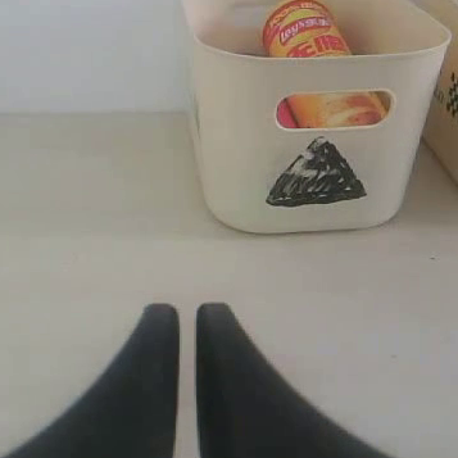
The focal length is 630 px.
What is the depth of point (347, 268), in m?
0.454
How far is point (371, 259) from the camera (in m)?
0.463
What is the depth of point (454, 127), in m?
0.558
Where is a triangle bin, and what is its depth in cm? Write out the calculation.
Position in the image: (232, 168)
Endpoints: (193, 106), (430, 99)
Span in the image = sqrt((430 - 193)**2 + (106 - 99)**2) = 237 px
Physical span ~ 16.8 cm
Depth = focal length * physical span / span in the image = 630 * 16.8 / 237 = 44.7 cm
